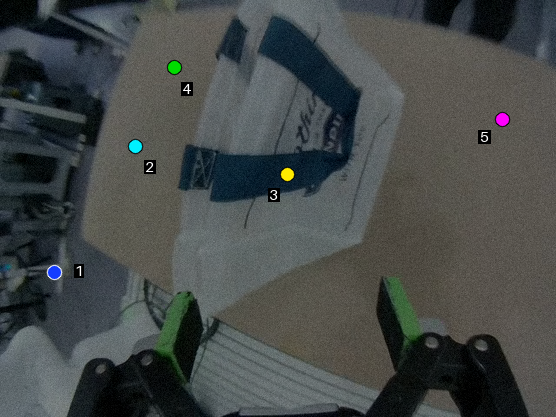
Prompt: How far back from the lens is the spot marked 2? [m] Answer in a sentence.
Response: Measured from the camera, the spot marked 2 is 0.606 metres away.

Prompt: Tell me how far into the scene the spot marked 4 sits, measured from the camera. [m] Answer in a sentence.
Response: The distance between the lens and the spot marked 4 is 0.585 metres.

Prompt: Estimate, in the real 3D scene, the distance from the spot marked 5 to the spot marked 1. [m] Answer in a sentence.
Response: The real-world distance between the spot marked 5 and the spot marked 1 is approximately 2.327 metres.

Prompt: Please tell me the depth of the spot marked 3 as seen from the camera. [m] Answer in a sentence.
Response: The estimated depth of the spot marked 3 from the camera is 0.309 metres.

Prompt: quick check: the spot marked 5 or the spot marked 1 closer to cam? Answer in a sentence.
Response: In the depth comparison of the spot marked 5 and the spot marked 1, the closer one is the spot marked 5.

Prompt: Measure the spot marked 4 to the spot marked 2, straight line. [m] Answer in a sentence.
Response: Between the spot marked 4 and the spot marked 2, the distance is 0.188 metres.

